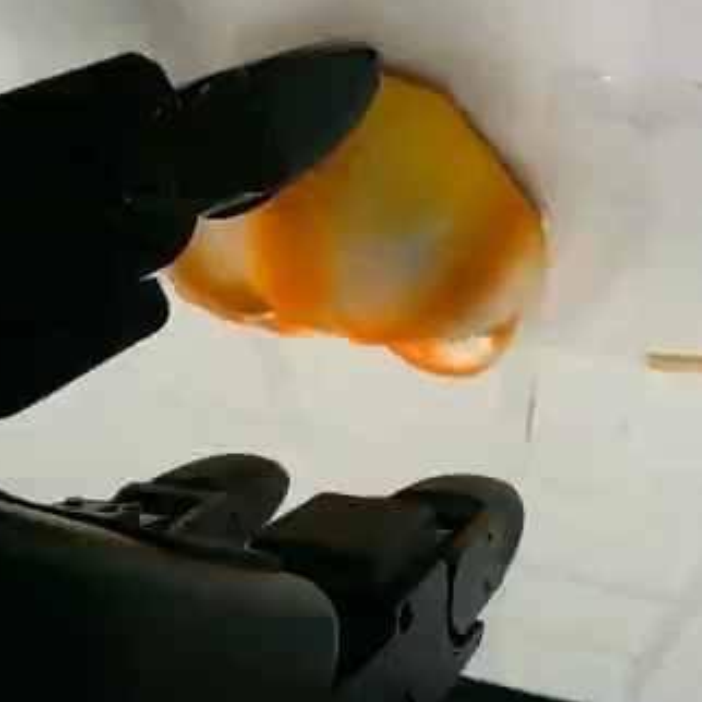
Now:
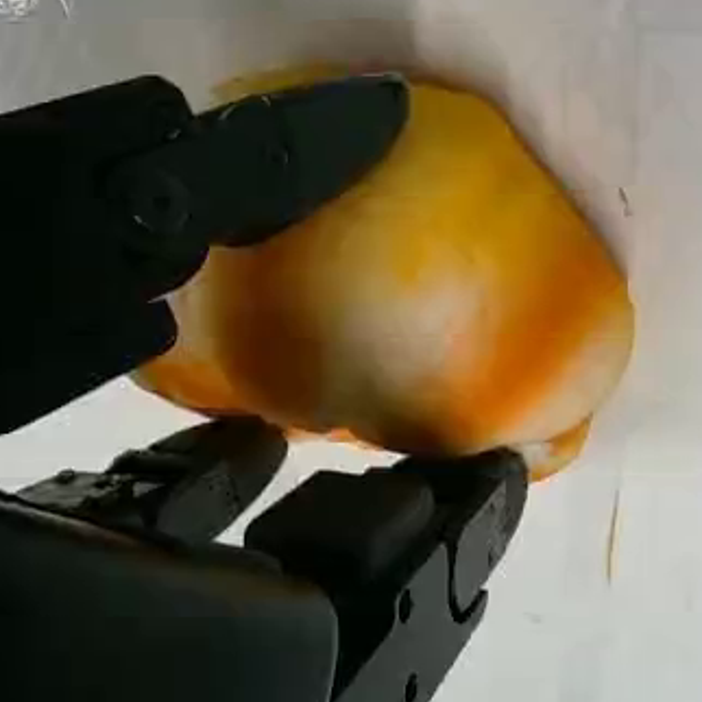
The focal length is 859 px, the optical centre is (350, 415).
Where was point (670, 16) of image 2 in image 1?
[579, 104]
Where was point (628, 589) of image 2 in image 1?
[543, 445]
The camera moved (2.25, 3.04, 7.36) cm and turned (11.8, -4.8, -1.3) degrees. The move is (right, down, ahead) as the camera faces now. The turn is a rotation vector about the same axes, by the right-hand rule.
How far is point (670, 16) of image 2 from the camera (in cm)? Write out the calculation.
Same point in image 1: (579, 104)
Lens distortion: small
Corrected for the turn = (579, 104) rotated by (-11.8, 4.8, 1.3) degrees = (649, 293)
Disparity in y = 293 - 16 = 277 px
Pixels from centre = 293 - 415 = -122 px
Depth = (focal length * move down - pixels from centre * move ahead) / disparity = (859 * 3.04 - (-122) * 7.36) / 277 = (2611.36 - (-897.92)) / 277 = 3509.28 / 277 = 12.7 cm
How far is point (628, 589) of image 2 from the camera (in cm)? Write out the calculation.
Same point in image 1: (543, 445)
Lens distortion: small
Corrected for the turn = (543, 445) rotated by (-11.8, 4.8, 1.3) degrees = (625, 634)
Disparity in y = 634 - 589 = 45 px
Pixels from centre = 634 - 415 = 219 px
Depth = (focal length * move down - pixels from centre * move ahead) / disparity = (859 * 3.04 - 219 * 7.36) / 45 = (2611.36 - 1611.84) / 45 = 999.52 / 45 = 22.2 cm
